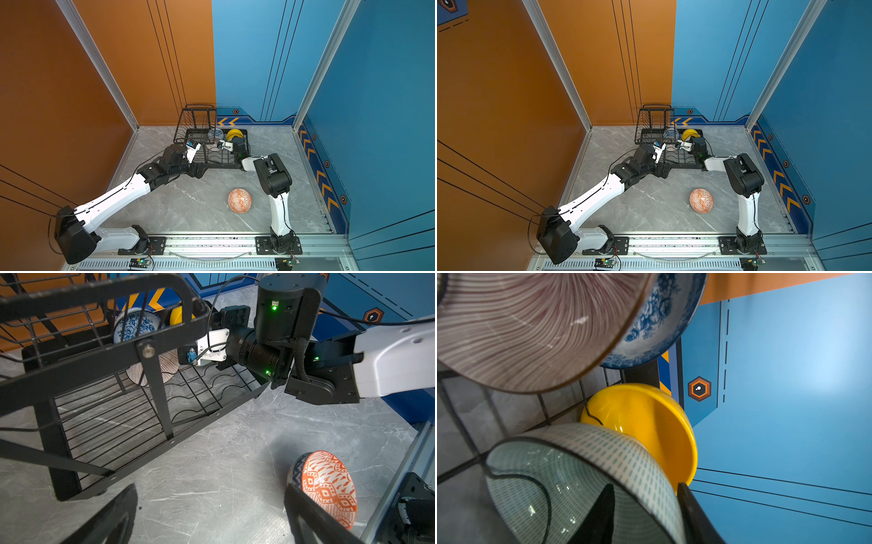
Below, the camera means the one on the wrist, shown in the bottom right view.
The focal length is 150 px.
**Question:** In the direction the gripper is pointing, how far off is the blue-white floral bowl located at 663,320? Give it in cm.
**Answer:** 8.3cm

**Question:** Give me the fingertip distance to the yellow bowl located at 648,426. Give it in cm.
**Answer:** 7.1cm

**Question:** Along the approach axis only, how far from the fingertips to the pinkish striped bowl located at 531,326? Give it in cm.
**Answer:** 2.6cm

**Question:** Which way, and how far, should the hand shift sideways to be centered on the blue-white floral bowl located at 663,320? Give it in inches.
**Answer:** 0.6in to the right

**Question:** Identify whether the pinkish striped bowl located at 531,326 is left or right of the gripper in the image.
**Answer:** Left

